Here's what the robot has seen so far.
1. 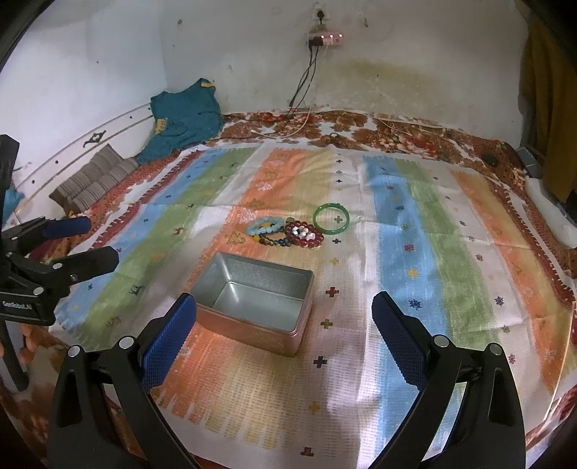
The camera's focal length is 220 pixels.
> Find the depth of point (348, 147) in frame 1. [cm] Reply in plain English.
Close to 76.0 cm.
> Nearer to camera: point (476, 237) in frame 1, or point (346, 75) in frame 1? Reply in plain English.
I'd say point (476, 237) in frame 1.
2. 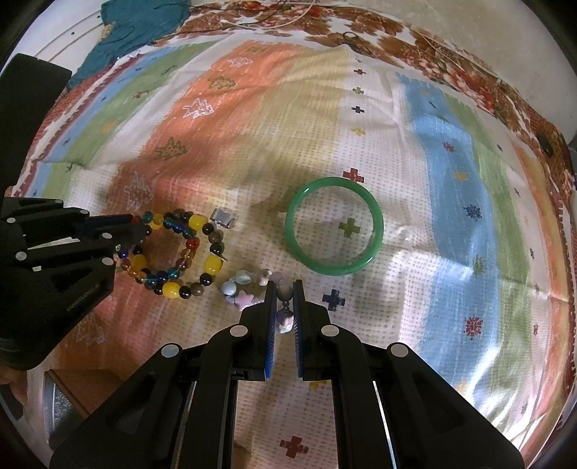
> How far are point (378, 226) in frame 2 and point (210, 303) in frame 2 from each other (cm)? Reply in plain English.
It comes to 13.3 cm.
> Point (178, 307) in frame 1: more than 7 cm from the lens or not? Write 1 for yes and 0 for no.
1
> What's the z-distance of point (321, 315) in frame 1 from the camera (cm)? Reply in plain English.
It's 28.7 cm away.
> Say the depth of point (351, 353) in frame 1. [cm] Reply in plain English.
It's about 23.3 cm away.
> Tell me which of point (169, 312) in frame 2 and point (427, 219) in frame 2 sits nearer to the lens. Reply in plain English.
I'd say point (169, 312) in frame 2.
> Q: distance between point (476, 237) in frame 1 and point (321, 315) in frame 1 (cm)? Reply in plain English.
Approximately 41.9 cm.
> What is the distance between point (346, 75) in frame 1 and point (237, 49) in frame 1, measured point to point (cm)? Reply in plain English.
My estimate is 57.8 cm.
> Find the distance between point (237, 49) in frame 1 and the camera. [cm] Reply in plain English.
About 82.8 cm.
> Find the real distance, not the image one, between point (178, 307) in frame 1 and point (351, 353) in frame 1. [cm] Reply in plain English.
~21.9 cm
